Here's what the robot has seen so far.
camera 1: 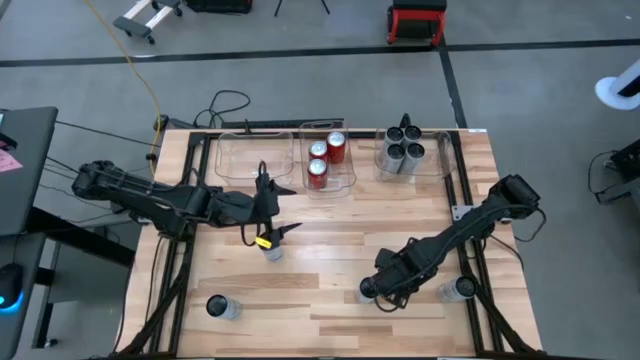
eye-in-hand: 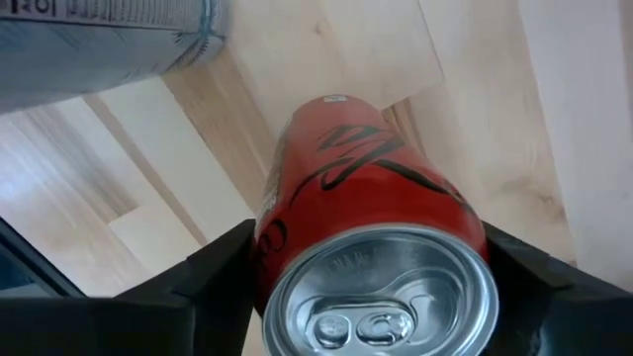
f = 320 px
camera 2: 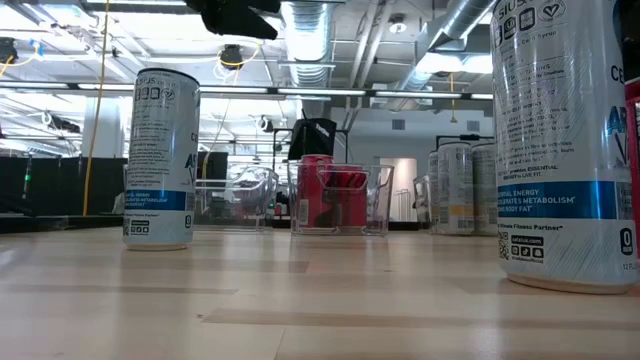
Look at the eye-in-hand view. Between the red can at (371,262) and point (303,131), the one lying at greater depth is point (303,131).
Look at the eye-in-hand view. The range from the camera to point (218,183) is 18.9cm.
